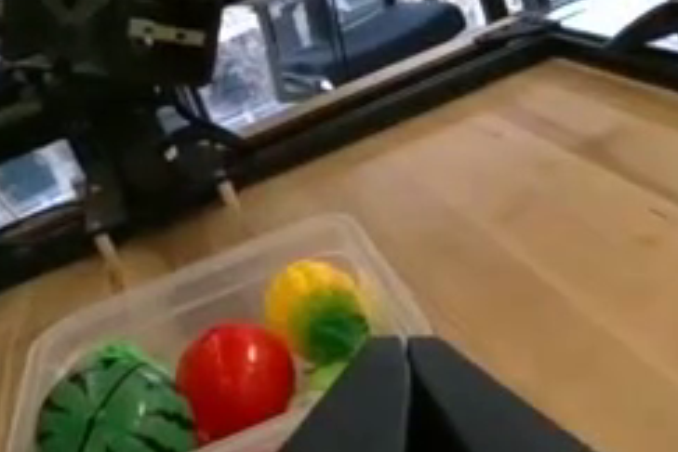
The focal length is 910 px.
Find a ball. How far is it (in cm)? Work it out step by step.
Position in the image: (115, 417)
Opposite edges: (36, 446), (172, 388)
Size in the image = √((172 - 36)² + (446 - 388)²) = 148 px
Physical size ≈ 5.5 cm
Depth = focal length × physical size / size in the image = 910 × 5.5 / 148 = 33.8 cm
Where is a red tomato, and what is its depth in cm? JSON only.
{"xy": [238, 372], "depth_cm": 36.3}
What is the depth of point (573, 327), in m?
0.411
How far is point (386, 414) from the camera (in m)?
0.083
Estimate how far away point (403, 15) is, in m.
2.912
